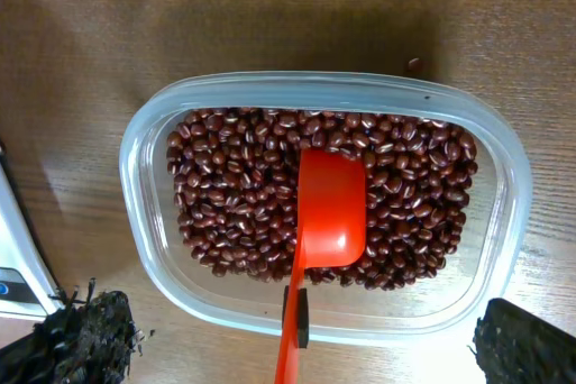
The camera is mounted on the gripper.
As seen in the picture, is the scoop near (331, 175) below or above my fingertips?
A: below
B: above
B
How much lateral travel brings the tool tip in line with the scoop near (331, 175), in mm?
right 9 mm
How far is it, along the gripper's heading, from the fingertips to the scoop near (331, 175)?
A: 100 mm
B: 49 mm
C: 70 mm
C
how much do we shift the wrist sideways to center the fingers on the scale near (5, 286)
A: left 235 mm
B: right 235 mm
A
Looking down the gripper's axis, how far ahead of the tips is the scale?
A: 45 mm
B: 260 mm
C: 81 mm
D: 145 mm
D
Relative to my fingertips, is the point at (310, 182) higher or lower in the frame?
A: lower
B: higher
B
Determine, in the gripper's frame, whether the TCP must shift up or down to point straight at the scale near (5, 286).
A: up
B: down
B
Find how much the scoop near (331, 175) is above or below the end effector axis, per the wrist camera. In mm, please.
up 9 mm
